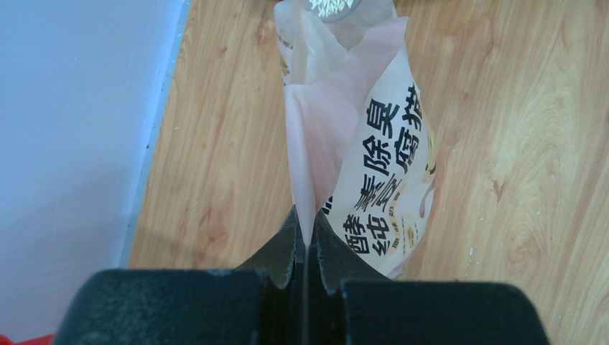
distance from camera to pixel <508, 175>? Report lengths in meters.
approximately 0.336 m
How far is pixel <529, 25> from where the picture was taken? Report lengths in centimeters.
approximately 33.7 cm
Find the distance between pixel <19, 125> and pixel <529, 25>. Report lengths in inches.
approximately 23.9 in
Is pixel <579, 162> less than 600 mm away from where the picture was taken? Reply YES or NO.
YES
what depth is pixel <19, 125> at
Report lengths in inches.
approximately 14.8 in
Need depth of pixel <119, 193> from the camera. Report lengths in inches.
approximately 20.6 in
